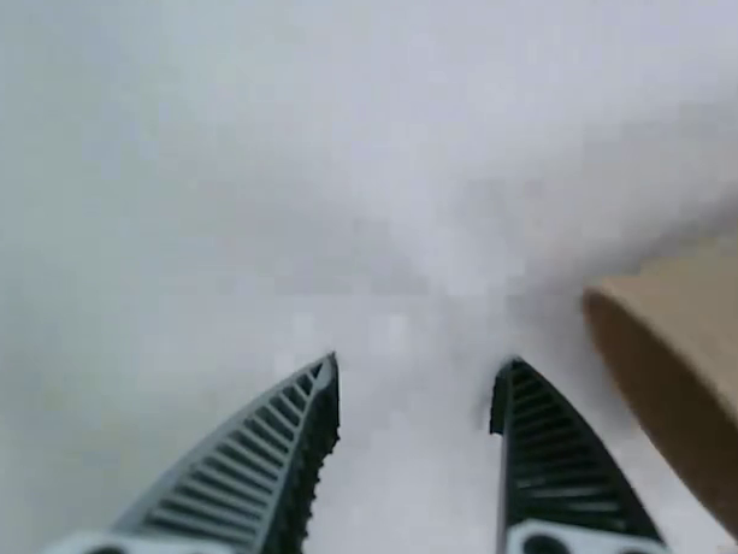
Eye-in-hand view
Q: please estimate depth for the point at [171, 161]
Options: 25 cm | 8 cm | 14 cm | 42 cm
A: 14 cm
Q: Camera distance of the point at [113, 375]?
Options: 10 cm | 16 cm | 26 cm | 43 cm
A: 16 cm
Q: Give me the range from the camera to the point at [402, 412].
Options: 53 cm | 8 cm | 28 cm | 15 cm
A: 15 cm
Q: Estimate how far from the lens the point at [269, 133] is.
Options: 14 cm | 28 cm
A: 14 cm
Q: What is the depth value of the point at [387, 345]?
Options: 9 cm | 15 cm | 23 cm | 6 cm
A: 15 cm
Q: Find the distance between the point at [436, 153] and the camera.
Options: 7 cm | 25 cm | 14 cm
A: 14 cm
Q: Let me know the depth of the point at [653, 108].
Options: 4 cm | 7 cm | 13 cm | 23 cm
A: 13 cm
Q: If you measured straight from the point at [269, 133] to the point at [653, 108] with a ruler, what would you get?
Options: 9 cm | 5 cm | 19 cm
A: 9 cm
